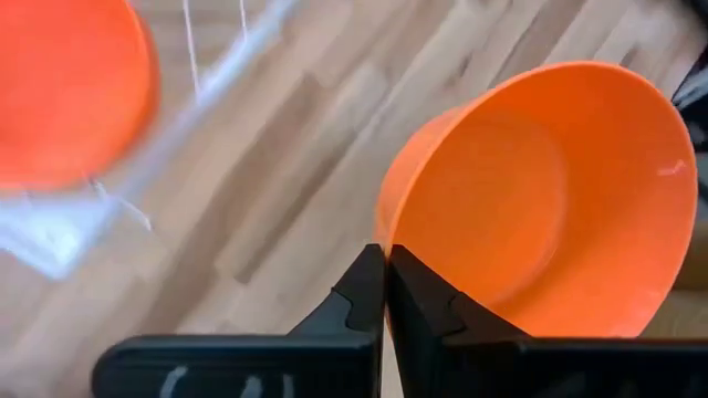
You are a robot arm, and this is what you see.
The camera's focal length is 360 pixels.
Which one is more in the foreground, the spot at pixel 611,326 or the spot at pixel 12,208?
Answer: spot at pixel 611,326
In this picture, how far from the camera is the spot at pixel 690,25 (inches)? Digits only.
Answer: 18.9
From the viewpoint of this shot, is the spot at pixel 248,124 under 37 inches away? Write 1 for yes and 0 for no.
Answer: 1
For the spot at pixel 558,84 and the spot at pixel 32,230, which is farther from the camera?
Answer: spot at pixel 32,230
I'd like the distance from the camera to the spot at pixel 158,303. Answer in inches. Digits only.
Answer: 14.7
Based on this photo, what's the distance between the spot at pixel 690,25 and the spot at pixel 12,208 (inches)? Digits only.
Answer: 29.7
